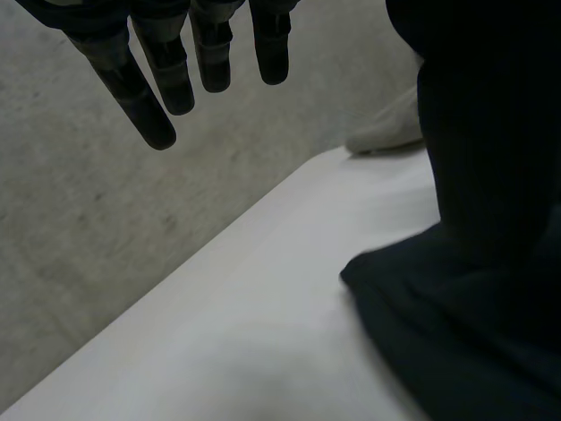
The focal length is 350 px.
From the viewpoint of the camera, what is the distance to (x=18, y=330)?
1.476 ft

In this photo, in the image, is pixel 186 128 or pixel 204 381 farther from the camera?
pixel 186 128

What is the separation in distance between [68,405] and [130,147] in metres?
0.379

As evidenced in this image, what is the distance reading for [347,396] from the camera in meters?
0.207

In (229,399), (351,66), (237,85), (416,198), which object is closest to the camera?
(229,399)

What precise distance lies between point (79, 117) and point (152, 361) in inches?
15.09

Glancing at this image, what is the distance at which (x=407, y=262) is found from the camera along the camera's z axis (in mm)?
274

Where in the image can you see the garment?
(469, 325)

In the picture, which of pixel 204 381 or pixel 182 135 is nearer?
pixel 204 381

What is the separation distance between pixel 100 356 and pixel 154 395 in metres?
0.175

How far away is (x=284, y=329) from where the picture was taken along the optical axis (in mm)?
300

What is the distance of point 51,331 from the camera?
475 millimetres

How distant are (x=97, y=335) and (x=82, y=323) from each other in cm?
2.7

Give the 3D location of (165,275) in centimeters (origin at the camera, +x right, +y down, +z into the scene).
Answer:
(-19.6, 11.0, 59.5)

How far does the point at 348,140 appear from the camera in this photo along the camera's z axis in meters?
0.686

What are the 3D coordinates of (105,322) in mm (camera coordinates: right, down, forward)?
(-262, 167, 522)

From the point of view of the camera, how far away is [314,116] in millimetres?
936

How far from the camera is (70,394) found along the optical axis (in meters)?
0.384
